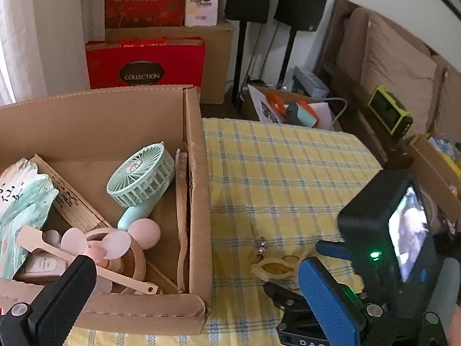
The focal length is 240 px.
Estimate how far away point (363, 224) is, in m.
0.106
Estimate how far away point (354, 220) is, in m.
0.112
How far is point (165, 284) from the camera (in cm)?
22.4
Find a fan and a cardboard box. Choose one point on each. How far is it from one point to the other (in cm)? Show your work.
Fan: at (138, 184), depth ≈ 24.2 cm
Cardboard box: at (83, 134), depth ≈ 29.9 cm
Difference across the image ≈ 11.7 cm
Depth difference = 29.9 - 24.2 = 5.7 cm
Straight-line distance = √(difference across the image² + depth difference²) = √(11.7² + 5.7²) = 13.0 cm
